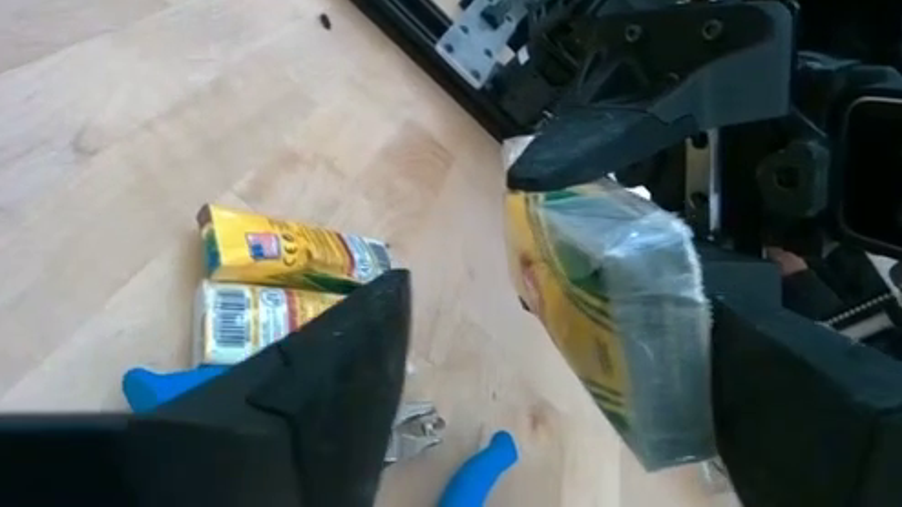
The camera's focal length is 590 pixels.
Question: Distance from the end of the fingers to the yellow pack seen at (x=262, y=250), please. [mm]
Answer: about 170mm

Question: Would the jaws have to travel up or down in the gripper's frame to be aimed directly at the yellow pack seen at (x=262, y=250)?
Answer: down

